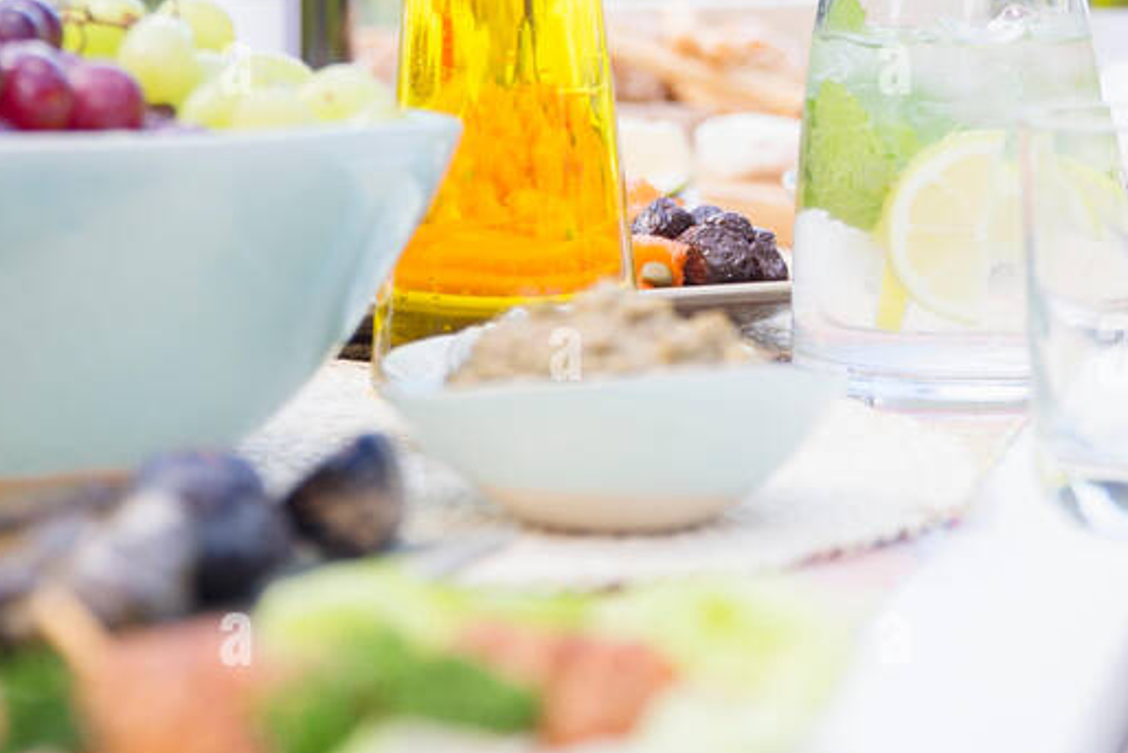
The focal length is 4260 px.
[request] How far from the camera would you say the woven placemat @ (760,530) is?
[reply] Close to 47.0 in.
